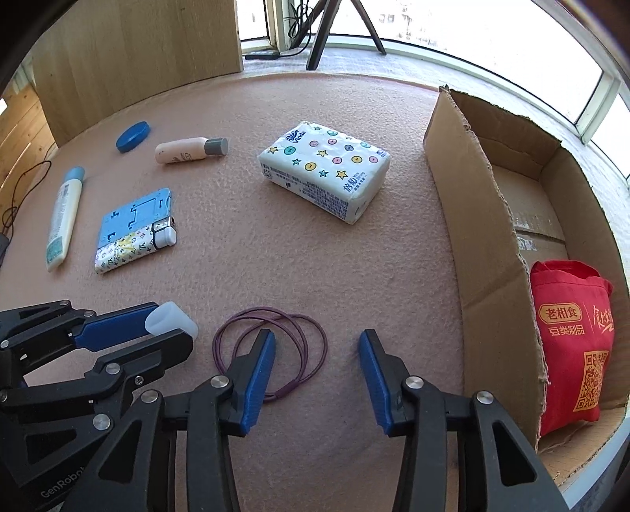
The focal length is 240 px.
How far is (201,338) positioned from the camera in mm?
126

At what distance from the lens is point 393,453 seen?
0.329 feet

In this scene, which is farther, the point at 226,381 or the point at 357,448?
the point at 357,448

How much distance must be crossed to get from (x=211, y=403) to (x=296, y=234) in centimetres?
11.0

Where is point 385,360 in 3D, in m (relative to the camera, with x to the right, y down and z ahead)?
(0.028, 0.036, 0.093)

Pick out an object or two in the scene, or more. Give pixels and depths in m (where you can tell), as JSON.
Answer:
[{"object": "cap", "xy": [170, 320], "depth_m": 0.105}, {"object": "patterned case", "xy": [130, 252], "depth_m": 0.137}, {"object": "box", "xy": [492, 252], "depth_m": 0.094}, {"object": "red bag", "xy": [571, 343]}]

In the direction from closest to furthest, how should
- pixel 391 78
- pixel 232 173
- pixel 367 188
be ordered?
pixel 367 188 → pixel 232 173 → pixel 391 78

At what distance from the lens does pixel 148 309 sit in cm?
11.4

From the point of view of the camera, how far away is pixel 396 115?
207mm

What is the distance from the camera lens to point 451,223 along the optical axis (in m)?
0.141

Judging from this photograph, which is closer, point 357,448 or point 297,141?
point 357,448

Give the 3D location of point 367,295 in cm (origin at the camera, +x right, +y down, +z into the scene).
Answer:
(2.8, 1.2, 13.5)

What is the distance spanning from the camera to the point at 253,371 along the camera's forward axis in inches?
3.42

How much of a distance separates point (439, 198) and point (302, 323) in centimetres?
13.5

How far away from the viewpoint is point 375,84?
9.32 inches

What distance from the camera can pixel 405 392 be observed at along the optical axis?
0.239ft

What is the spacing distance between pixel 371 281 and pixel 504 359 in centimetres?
8.5

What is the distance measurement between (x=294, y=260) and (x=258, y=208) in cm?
4.8
